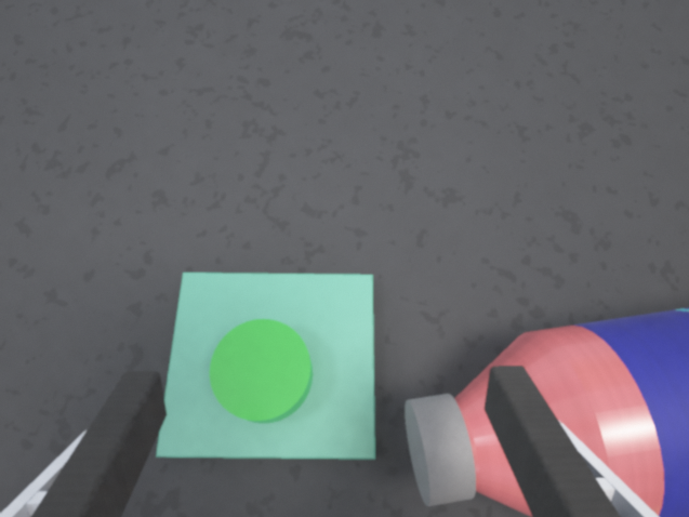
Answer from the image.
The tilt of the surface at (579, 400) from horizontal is 34°.
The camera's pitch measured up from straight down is 22°.
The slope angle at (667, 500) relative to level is 41°.
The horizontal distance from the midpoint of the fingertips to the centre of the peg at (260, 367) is 3 cm.
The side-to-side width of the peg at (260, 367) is 3 cm.
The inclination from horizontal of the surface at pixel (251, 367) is 0°.
